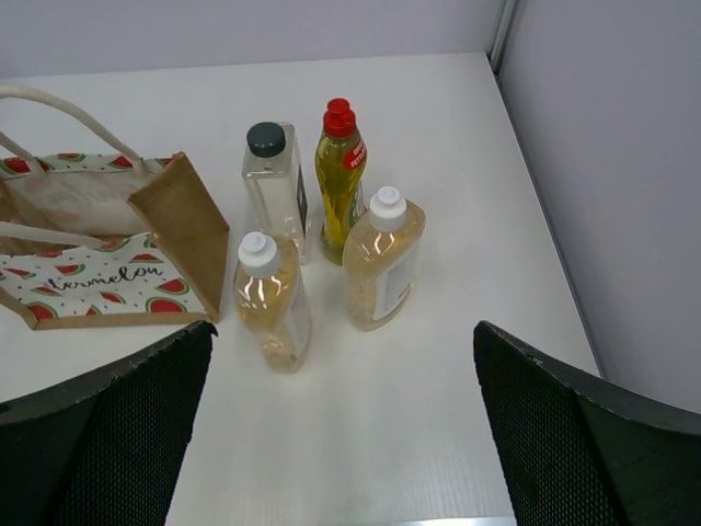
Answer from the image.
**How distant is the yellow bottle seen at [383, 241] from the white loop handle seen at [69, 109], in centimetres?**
Close to 27.5 cm.

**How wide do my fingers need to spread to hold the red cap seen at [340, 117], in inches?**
My estimate is 1.2 in.

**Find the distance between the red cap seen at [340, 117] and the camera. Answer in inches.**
Somewhere near 14.8 in.

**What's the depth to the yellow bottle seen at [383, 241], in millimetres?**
Roughly 363 mm.

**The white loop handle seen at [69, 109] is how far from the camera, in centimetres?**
The depth is 34.0 cm.

